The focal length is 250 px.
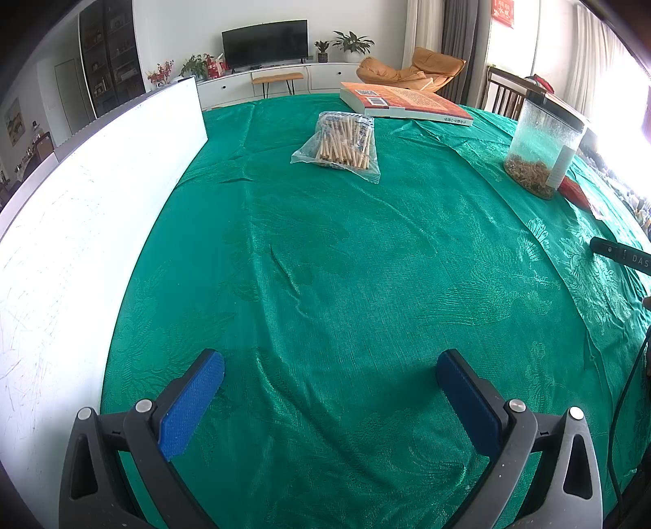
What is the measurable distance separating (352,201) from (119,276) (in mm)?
176

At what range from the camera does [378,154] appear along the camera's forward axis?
0.748 ft

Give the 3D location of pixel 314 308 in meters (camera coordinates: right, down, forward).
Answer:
(-0.008, 0.015, 0.126)

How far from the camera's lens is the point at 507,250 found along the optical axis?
154mm

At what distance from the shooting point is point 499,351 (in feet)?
0.359

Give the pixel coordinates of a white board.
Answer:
[81, 203]

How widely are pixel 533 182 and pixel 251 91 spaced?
2668mm

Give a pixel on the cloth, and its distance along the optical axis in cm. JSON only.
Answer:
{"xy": [326, 264], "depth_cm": 14.3}

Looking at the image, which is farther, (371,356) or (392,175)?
(392,175)

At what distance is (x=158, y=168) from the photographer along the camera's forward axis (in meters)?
0.168

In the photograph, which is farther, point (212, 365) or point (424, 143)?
point (424, 143)

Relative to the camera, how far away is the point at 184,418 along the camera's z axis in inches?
2.65

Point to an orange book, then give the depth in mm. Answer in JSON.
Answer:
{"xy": [403, 101], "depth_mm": 305}

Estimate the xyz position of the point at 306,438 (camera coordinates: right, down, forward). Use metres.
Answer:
(-0.010, 0.066, 0.089)

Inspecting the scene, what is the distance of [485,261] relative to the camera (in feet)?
0.481

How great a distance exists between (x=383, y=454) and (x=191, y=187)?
0.248 m

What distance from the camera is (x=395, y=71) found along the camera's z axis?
4.836 feet

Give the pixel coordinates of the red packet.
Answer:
(574, 191)

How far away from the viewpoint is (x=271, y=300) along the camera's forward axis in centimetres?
12.9
